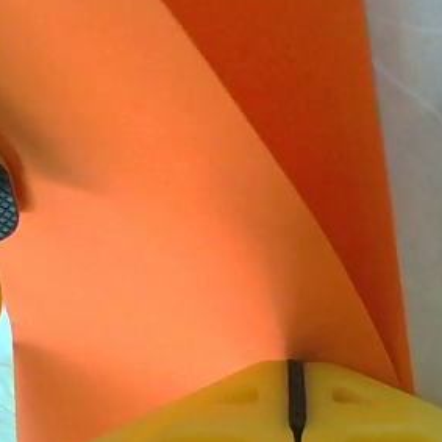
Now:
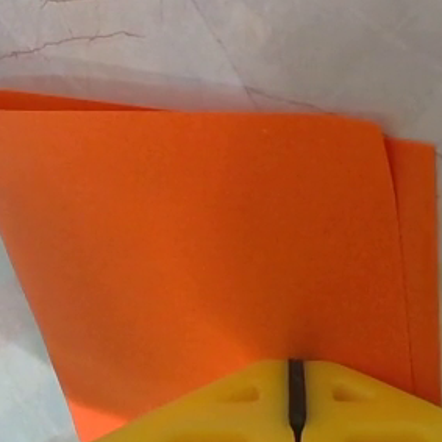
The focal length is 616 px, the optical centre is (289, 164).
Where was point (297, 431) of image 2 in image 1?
on the gripper
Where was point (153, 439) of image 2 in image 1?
on the gripper
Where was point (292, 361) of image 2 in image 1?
on the gripper
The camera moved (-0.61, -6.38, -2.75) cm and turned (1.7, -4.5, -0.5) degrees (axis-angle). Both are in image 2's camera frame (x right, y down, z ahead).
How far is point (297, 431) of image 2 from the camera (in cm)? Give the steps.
In image 1: it moves with the camera, so can't triangulate
Estimated depth ≈ 7.0 cm
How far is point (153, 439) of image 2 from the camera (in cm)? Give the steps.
In image 1: it moves with the camera, so can't triangulate
Estimated depth ≈ 6.8 cm
